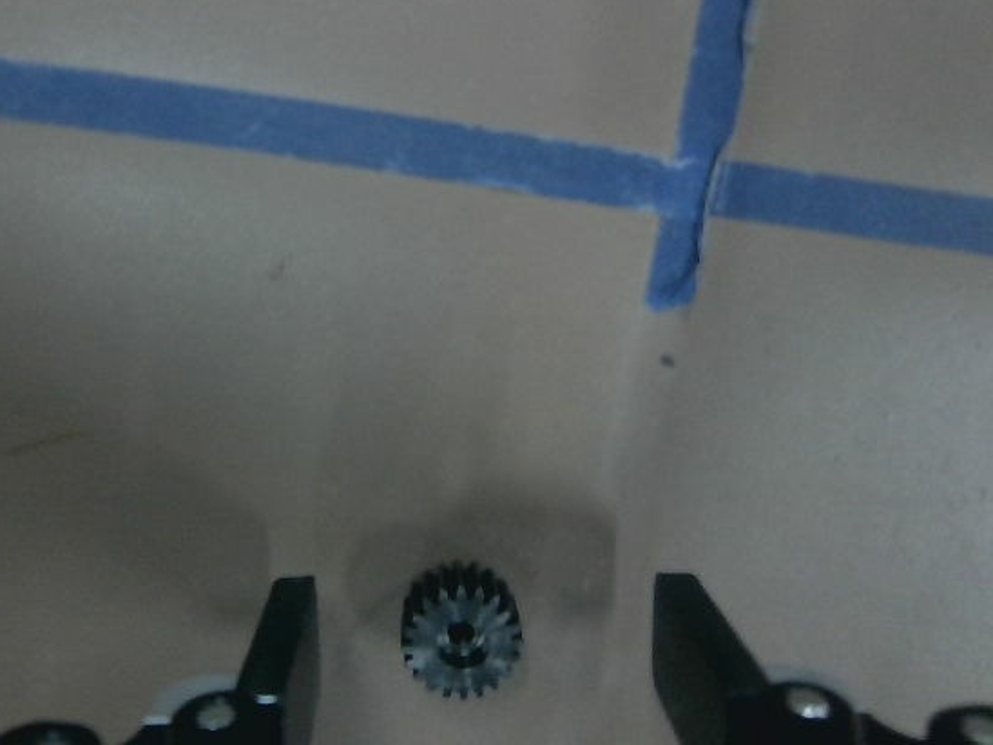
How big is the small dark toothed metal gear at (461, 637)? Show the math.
Physical size: about 2.2 cm
Edge pixels: (447, 566), (472, 692)
Size in the image = sqrt((472 - 447)^2 + (692 - 566)^2) = 128 px
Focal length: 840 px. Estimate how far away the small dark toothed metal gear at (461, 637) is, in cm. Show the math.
Distance = focal length * physical size / size in the image = 840 * 2.2 / 128 = 14.4 cm
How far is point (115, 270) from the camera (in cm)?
14.9
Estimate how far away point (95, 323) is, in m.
0.151
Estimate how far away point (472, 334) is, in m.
0.152
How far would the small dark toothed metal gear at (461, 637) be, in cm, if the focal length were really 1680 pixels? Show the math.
Distance = focal length * physical size / size in the image = 1680 * 2.2 / 128 = 28.9 cm
